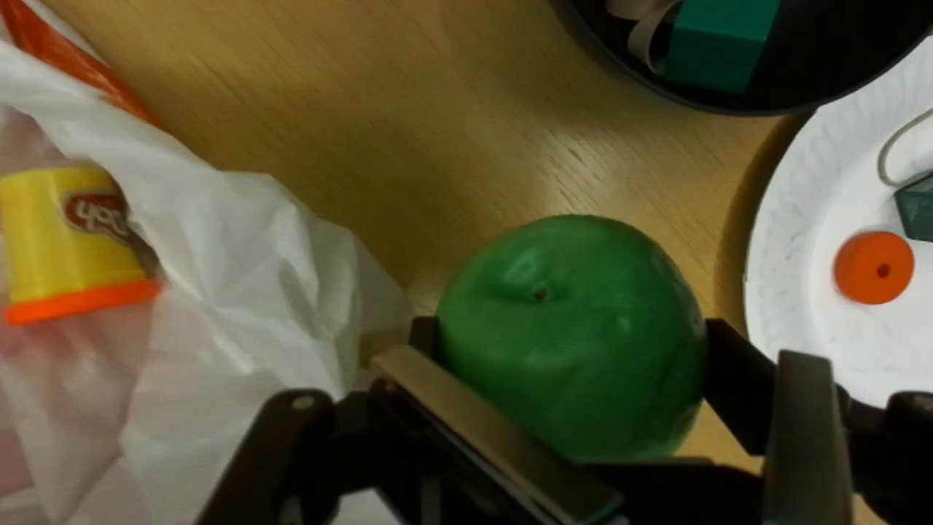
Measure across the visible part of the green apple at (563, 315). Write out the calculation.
Actual size ≈ 7.1 cm
Edge pixels: (482, 250), (694, 420)
Size in the image = √((694 - 482)² + (420 - 250)²) = 272 px
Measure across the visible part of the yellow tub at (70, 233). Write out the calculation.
Actual size ≈ 5.6 cm
Edge pixels: (57, 167), (84, 311)
Size in the image = √((84 - 57)² + (311 - 167)²) = 147 px
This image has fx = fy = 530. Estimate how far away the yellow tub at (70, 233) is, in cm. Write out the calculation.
Distance = focal length × actual size / size in the image = 530 × 5.6 / 147 = 20.2 cm
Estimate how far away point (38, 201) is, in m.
0.199
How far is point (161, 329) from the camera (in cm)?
23.6
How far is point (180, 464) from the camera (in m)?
0.209
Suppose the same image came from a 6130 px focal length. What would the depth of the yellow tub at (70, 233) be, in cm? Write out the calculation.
Distance = focal length × actual size / size in the image = 6130 × 5.6 / 147 = 233.5 cm
